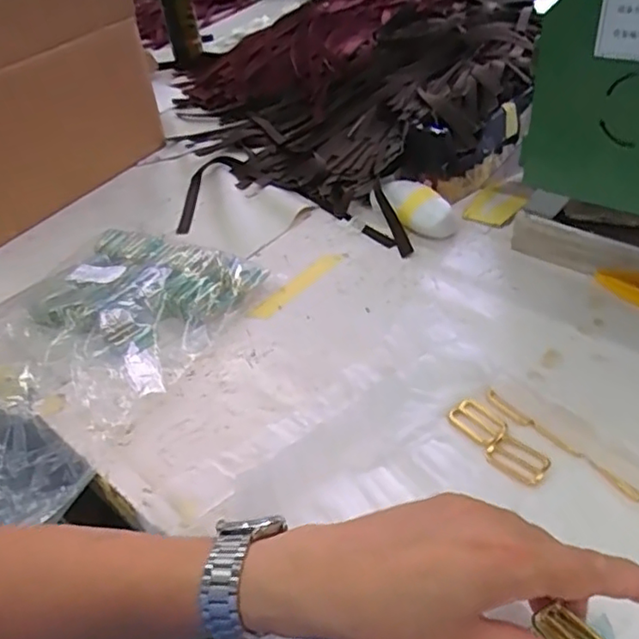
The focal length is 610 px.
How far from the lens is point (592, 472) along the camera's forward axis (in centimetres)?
45.5

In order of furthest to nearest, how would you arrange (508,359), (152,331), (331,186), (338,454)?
1. (331,186)
2. (152,331)
3. (508,359)
4. (338,454)

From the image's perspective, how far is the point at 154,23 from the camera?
1.48 metres

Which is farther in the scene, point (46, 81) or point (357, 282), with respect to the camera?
point (46, 81)

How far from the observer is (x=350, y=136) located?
2.885ft

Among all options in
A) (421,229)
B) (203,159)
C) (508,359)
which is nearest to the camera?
(508,359)

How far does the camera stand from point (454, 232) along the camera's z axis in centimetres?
72.0

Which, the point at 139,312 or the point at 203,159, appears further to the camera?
the point at 203,159

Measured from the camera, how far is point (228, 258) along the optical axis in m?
0.68

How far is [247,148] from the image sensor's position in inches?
36.67

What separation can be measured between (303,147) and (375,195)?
197mm

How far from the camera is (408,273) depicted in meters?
0.67

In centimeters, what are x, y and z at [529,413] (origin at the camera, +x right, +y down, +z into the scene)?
(17.5, 7.8, 50.7)

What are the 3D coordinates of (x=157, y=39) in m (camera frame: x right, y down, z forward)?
(-0.391, -0.677, 1.470)

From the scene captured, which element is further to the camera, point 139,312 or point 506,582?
point 139,312

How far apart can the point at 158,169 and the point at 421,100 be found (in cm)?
41.2

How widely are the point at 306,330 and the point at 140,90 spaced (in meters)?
0.69

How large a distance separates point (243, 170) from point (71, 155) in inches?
16.39

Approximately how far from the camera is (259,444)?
1.659 ft

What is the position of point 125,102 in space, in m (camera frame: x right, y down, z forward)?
(-0.348, -0.389, 1.093)

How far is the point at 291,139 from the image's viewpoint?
3.033 ft

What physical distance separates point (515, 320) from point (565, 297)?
0.214 ft

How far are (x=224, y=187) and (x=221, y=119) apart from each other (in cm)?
24.8
